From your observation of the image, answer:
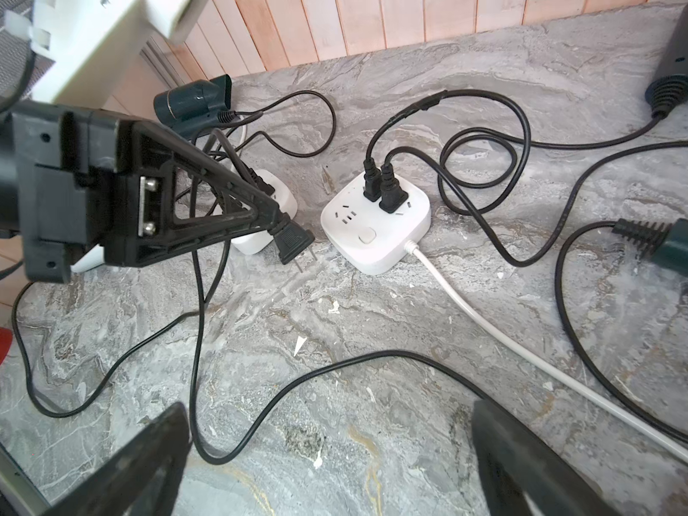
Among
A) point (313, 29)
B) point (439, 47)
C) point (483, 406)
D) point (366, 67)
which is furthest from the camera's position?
point (313, 29)

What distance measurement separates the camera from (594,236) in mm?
259

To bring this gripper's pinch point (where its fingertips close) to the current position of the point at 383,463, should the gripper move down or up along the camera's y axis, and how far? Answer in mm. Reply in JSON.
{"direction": "down", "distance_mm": 98}

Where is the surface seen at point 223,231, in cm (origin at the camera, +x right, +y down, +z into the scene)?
(-7.3, -1.5, 17.0)

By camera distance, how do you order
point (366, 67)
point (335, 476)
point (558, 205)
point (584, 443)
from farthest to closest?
point (366, 67), point (558, 205), point (335, 476), point (584, 443)

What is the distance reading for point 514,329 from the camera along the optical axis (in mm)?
243

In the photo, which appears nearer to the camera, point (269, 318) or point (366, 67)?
point (269, 318)

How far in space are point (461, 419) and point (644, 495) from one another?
10.1 centimetres

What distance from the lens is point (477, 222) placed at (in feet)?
0.979

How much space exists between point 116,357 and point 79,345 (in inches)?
3.44

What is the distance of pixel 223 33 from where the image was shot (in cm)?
61.0

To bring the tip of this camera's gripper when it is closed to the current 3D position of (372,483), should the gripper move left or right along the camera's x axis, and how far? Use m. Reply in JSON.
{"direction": "right", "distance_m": 0.024}

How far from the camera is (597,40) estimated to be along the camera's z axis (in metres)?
0.362

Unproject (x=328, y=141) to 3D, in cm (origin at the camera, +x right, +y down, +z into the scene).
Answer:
(-2.4, -16.3, 43.0)

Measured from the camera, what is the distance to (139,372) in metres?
0.339

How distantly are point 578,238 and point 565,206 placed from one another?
0.109 feet

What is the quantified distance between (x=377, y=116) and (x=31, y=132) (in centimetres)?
39.5

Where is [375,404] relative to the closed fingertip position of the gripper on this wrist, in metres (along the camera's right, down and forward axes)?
(0.029, 0.066, 0.151)

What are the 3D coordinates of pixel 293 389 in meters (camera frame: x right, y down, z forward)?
(-0.049, 0.116, 0.274)

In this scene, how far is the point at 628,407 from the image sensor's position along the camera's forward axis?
0.200 metres

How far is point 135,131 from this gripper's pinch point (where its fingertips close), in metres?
0.135

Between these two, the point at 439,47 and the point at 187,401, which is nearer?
the point at 187,401

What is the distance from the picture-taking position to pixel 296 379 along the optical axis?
10.63 inches

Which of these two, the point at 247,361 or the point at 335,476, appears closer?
the point at 335,476

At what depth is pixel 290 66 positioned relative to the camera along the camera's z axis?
2.035ft

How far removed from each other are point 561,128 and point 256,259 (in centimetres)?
37.5

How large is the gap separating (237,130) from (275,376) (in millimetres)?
441
